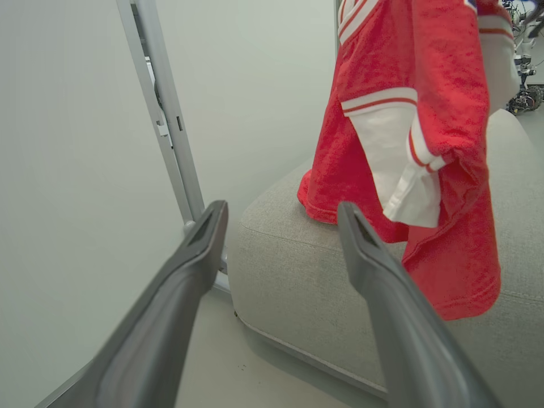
- the metal frame post seen at (161, 107) depth value: 65.1 centimeters
- the point at (157, 234) depth value: 69.5 centimeters
- the point at (133, 34) depth value: 56.7 centimeters
